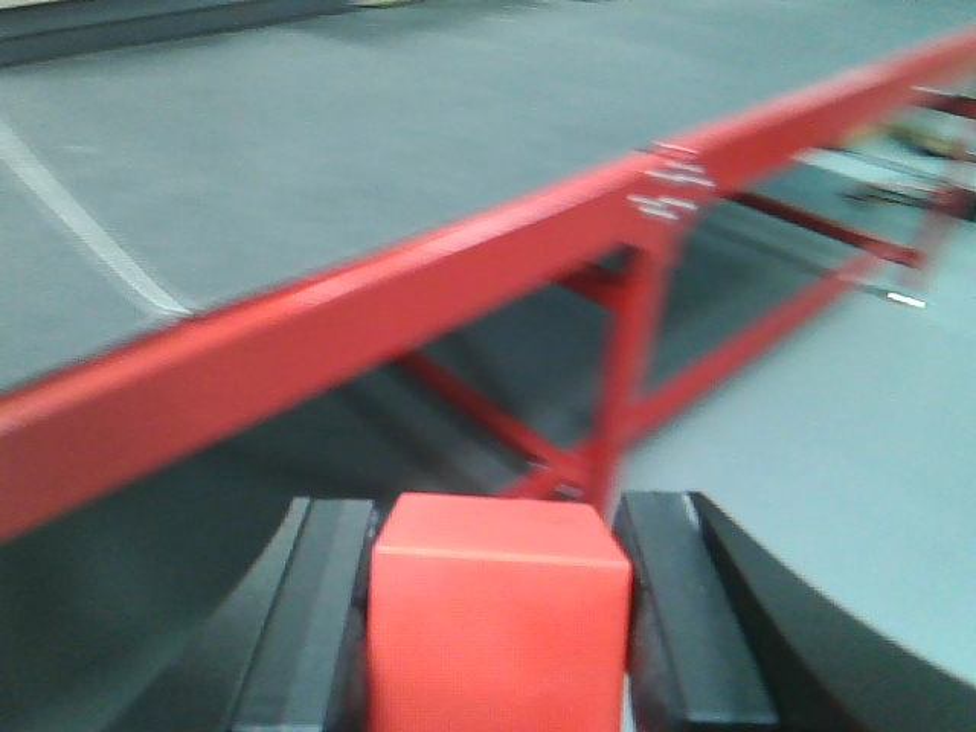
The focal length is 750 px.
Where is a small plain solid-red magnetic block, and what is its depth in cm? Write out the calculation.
Location: (499, 595)
Edge pixels: (369, 613), (627, 613)
Size in pixels = 627 - 369 = 258 px
Actual size ~ 3.4 cm
Depth = focal length * actual size / size in pixels = 750 * 3.4 / 258 = 9.9 cm
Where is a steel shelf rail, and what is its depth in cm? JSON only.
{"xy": [177, 389], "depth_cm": 59.4}
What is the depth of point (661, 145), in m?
0.957
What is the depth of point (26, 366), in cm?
55.5
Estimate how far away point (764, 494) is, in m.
1.486
